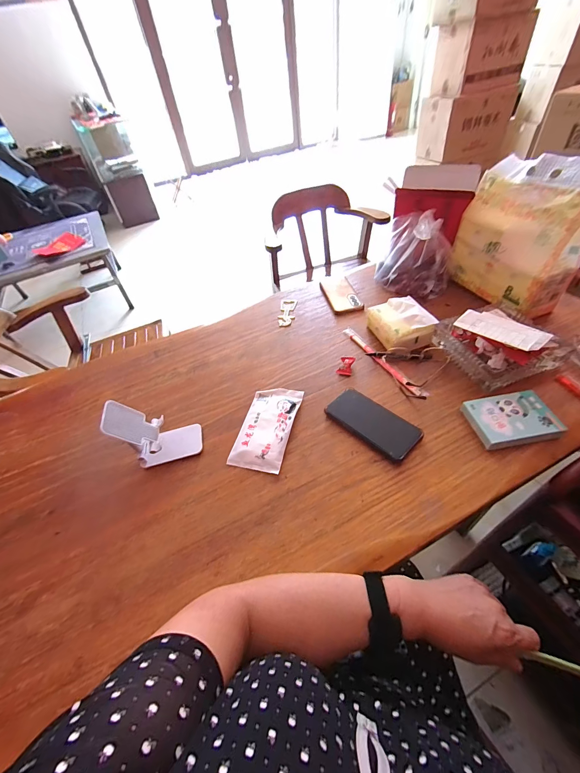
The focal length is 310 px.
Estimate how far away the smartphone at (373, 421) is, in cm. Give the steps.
Opposite edges: (337, 396), (412, 450)
Physical size across the view ~ 16.0 cm
Apparent size = sqrt((412 - 337)**2 + (450 - 396)**2) = 92 px
Distance from the camera = focal length * physical size / apparent size = 310 * 16.0 / 92 = 53.9 cm
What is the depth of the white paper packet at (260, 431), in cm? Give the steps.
Opposite edges: (278, 388), (252, 470)
Physical size across the view ~ 15.5 cm
Apparent size = sqrt((278 - 252)**2 + (470 - 388)**2) = 86 px
Distance from the camera = focal length * physical size / apparent size = 310 * 15.5 / 86 = 55.9 cm
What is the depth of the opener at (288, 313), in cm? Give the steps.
Opposite edges: (288, 299), (284, 328)
Physical size across the view ~ 7.5 cm
Apparent size = sqrt((288 - 284)**2 + (328 - 299)**2) = 29 px
Distance from the camera = focal length * physical size / apparent size = 310 * 7.5 / 29 = 80.2 cm
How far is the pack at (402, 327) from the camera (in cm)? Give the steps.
Opposite edges: (366, 322), (438, 322)
Physical size across the view ~ 15.8 cm
Apparent size = 438 - 366 = 72 px
Distance from the camera = focal length * physical size / apparent size = 310 * 15.8 / 72 = 68.0 cm
